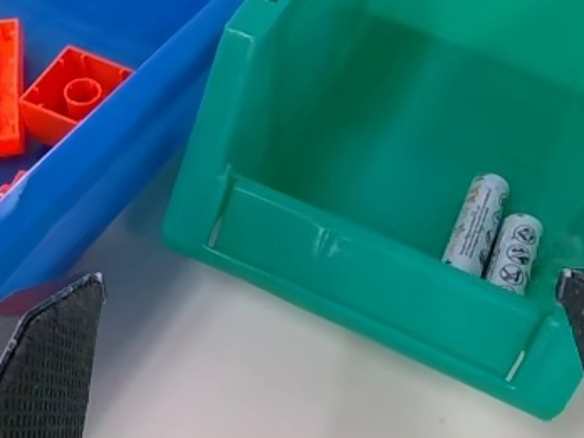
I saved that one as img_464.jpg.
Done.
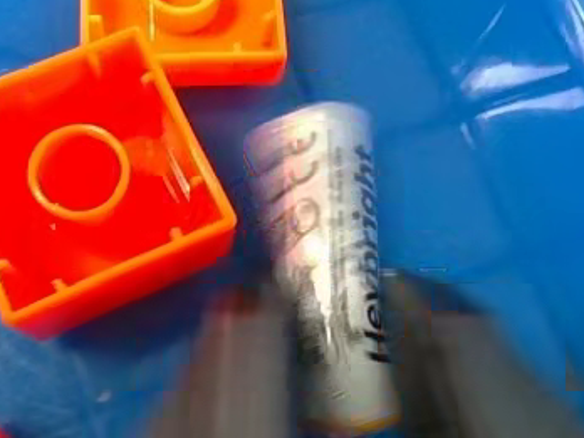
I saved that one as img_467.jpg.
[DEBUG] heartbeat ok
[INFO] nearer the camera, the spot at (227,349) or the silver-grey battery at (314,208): the spot at (227,349)
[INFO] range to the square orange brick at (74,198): 11 cm
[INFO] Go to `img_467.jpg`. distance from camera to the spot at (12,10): 13 cm
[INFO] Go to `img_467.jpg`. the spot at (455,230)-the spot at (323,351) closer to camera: the spot at (323,351)
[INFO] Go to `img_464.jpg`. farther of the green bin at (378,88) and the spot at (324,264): the green bin at (378,88)
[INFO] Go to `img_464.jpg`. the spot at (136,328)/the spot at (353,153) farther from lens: the spot at (353,153)
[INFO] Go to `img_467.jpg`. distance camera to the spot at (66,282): 11 cm
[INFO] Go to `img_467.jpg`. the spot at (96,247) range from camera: 11 cm
